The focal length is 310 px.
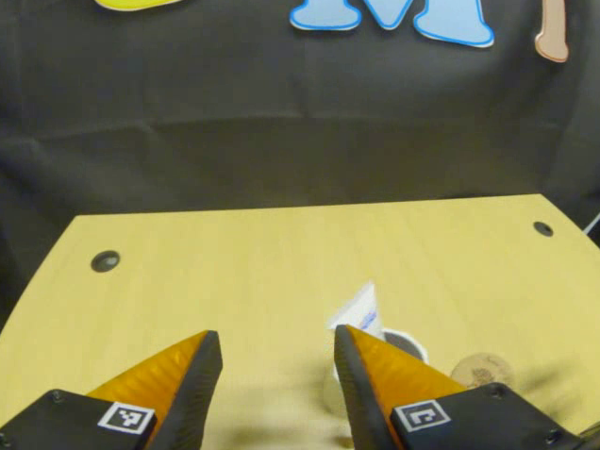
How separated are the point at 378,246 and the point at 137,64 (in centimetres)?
58.2

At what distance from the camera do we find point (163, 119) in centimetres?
49.4

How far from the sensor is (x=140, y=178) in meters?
0.57

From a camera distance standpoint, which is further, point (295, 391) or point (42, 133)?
point (42, 133)

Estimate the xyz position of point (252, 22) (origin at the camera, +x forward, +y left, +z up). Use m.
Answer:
(0.394, 0.075, 0.390)

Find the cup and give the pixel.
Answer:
(406, 344)

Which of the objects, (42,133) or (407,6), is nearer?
(407,6)

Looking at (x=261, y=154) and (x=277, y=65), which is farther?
(x=261, y=154)

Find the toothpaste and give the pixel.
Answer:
(361, 309)

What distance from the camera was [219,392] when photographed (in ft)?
0.91

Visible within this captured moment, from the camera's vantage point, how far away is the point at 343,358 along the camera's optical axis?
0.390 feet

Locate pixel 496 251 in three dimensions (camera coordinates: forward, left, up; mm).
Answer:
(483, -377, -64)

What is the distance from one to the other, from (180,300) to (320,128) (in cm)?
40.9

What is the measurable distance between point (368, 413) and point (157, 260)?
0.46 m

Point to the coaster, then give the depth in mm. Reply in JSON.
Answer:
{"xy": [482, 369], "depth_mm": 284}

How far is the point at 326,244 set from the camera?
19.84 inches

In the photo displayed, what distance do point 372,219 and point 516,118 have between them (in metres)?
0.45

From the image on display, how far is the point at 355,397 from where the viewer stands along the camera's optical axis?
0.09 m

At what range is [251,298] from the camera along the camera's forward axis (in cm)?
40.2

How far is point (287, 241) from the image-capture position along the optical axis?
1.675ft
